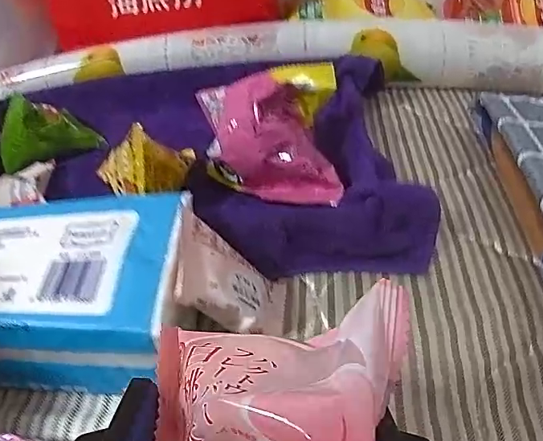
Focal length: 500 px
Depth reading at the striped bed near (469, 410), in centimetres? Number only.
20.6

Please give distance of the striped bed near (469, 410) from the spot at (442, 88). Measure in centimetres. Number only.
32.3

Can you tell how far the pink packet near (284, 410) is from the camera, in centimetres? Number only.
10.2

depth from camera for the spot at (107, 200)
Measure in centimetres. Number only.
24.7

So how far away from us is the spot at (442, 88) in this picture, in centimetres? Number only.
43.9

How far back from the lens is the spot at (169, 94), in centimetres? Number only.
42.1

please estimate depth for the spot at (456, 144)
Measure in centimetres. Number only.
37.0

